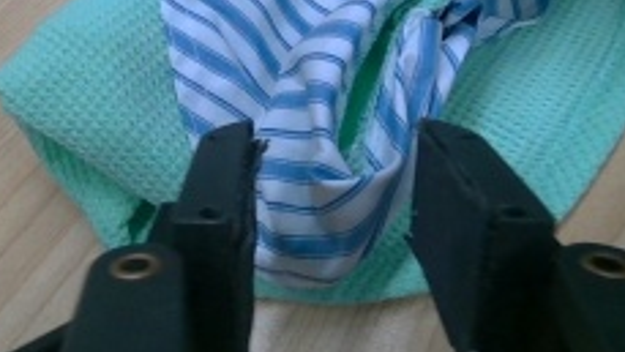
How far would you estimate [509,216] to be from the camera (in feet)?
0.241

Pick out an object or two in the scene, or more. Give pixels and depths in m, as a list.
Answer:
- green cloth (110, 83): 0.144 m

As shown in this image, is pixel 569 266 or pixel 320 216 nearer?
pixel 569 266

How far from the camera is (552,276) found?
72 mm

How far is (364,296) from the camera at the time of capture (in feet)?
0.461

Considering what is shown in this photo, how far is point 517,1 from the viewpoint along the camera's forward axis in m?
0.166

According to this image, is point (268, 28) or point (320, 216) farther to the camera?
point (268, 28)

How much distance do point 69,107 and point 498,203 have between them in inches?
4.20

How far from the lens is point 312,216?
11.5cm

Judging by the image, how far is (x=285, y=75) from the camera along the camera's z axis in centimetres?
13.9

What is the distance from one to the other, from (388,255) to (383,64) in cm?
4.6

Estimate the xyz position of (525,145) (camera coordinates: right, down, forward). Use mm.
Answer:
(55, -8, 156)

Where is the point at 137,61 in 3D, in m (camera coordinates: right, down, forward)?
(-0.044, -0.029, 0.144)

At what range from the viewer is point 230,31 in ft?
0.489

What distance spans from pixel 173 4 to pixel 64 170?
53mm

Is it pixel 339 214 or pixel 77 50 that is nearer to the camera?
pixel 339 214

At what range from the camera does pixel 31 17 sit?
0.185 metres

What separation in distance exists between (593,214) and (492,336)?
0.085m
